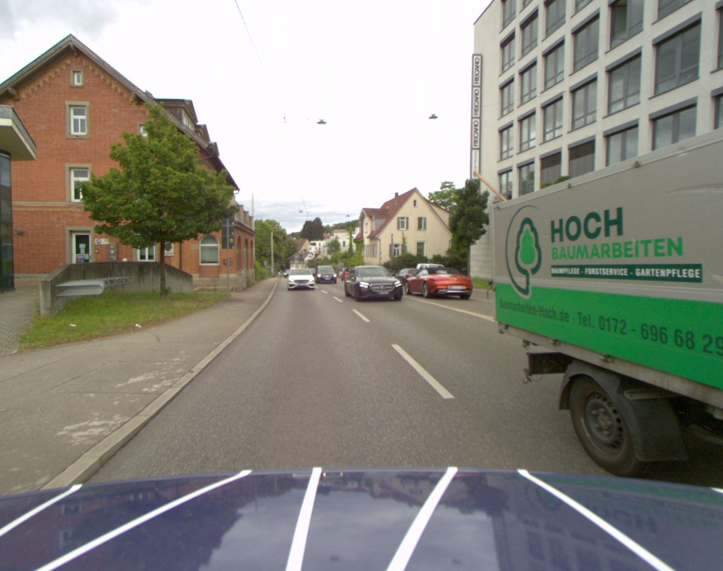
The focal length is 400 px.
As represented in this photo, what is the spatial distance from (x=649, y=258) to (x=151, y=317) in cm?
1188

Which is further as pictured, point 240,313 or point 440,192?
point 440,192

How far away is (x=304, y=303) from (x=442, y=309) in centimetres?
623

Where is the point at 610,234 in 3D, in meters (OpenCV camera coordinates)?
(1.62, -0.34, 2.84)

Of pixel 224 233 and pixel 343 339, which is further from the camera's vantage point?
pixel 224 233

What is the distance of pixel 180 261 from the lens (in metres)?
20.6

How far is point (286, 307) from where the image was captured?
1560 cm

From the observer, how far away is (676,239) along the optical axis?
2317 mm

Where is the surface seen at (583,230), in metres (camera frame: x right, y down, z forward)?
(1.47, -0.38, 2.87)

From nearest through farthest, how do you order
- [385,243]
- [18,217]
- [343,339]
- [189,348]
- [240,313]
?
[189,348], [343,339], [240,313], [18,217], [385,243]

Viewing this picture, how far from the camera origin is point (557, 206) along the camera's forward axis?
316 cm

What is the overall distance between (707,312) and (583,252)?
0.80 metres

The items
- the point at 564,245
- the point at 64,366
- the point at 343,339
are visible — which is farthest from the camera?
the point at 343,339

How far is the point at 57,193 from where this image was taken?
19.1 metres

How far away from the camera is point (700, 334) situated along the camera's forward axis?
2.22 metres

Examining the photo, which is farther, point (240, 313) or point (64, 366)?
point (240, 313)

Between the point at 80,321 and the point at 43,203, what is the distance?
47.8 ft

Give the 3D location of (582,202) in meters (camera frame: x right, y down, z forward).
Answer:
(1.45, -0.56, 2.85)

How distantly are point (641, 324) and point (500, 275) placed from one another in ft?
5.17

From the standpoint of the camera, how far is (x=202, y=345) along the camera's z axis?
817 cm

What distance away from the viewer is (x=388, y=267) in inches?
2098

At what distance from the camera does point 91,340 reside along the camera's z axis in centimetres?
795

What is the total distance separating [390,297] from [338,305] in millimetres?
2869
